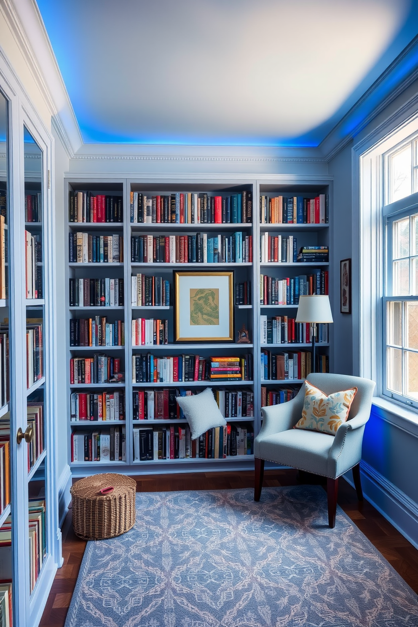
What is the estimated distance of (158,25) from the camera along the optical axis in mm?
2086

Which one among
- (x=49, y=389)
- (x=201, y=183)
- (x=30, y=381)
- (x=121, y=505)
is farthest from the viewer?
(x=201, y=183)

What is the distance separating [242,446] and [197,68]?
2.90 meters

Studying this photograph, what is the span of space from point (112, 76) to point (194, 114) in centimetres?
71

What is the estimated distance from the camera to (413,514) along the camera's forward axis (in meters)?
2.54

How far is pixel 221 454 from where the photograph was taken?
3.64 meters

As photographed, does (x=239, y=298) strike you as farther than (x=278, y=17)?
Yes

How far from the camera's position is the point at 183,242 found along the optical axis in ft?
11.8

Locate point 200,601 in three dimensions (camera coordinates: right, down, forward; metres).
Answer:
(-0.04, 1.38, 2.04)

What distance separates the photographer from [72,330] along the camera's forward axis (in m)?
3.50

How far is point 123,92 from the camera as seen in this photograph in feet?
9.05

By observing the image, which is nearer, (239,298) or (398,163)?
(398,163)

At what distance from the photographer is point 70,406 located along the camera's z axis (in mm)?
3494

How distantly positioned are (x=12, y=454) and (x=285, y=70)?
8.16ft

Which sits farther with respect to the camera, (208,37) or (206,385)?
(206,385)

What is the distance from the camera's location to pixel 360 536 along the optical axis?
102 inches

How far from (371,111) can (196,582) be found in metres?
3.12

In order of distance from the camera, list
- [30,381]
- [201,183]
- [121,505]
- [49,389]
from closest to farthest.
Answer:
1. [30,381]
2. [49,389]
3. [121,505]
4. [201,183]

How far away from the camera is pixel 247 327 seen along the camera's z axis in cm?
395

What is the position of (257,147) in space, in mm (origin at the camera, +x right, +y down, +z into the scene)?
(431, -1472, 3752)

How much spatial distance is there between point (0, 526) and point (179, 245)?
256 cm

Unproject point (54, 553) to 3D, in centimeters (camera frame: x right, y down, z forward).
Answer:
(-83, 129, 228)

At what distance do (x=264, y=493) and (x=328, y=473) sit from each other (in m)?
0.71
